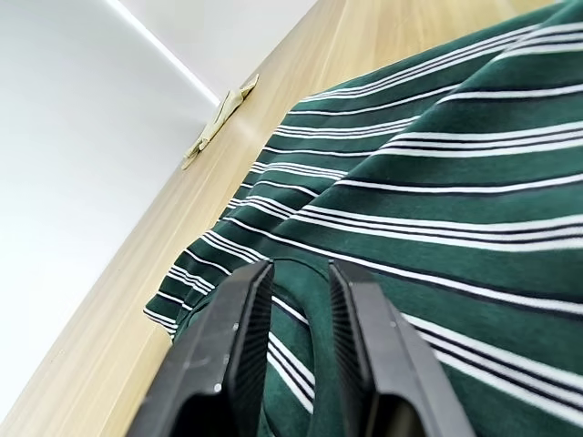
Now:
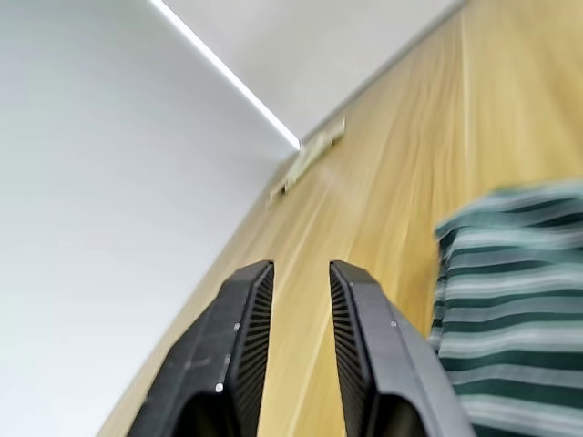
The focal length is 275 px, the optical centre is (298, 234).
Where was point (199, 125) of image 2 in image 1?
[61, 49]
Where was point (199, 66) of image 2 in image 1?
out of view
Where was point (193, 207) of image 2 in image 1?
[58, 144]
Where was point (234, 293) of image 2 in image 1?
on the gripper
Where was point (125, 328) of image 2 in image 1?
out of view
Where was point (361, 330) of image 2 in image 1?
on the gripper
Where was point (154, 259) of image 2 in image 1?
[9, 203]
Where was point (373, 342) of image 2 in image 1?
on the gripper
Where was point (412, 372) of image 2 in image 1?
on the gripper
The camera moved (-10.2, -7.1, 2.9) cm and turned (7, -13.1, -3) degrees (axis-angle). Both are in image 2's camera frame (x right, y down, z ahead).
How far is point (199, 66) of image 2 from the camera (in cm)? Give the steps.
Same point in image 1: out of view, so can't triangulate
Depth by eye ≈ 85.0 cm
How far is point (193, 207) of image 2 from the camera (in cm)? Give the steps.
Same point in image 1: (58, 144)
Lens distortion: small
Corrected for the turn = (58, 144) rotated by (-7, 13.1, 3) degrees = (160, 181)
Parallax in x = 160 − 193 = -33 px
Pixels from centre = 160 − 298 = -138 px
Depth = (focal length × move right − pixels from centre × move ahead) ÷ parallax = (275 × (-10.2) − (-138) × 2.9) ÷ (-33) = (-2805 − (-400.2)) ÷ (-33) = -2404.8 ÷ (-33) = 72.9 cm
